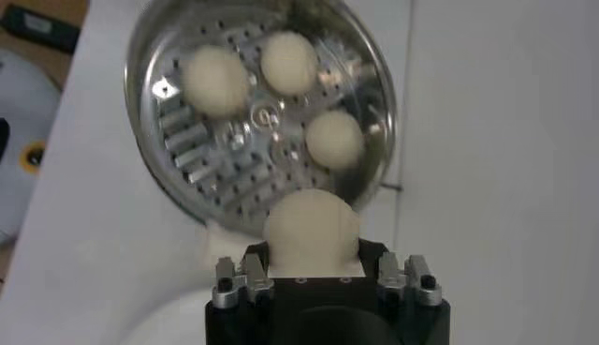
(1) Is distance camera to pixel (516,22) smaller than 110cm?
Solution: yes
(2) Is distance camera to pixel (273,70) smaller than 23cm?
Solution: no
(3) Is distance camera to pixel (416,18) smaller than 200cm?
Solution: yes
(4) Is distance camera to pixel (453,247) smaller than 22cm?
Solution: no
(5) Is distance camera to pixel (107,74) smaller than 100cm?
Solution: yes
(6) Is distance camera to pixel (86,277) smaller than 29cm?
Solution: no
